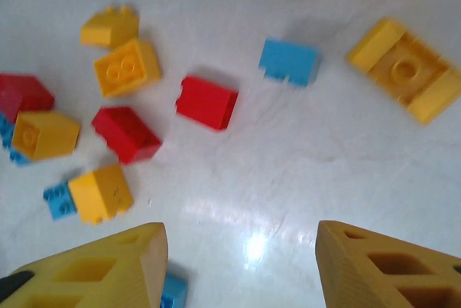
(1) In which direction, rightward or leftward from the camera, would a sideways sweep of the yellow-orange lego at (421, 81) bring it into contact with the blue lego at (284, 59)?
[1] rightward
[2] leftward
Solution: [2] leftward
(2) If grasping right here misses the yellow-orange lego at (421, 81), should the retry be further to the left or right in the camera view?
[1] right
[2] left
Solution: [1] right
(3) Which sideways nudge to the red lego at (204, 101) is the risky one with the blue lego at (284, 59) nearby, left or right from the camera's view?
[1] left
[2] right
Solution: [2] right
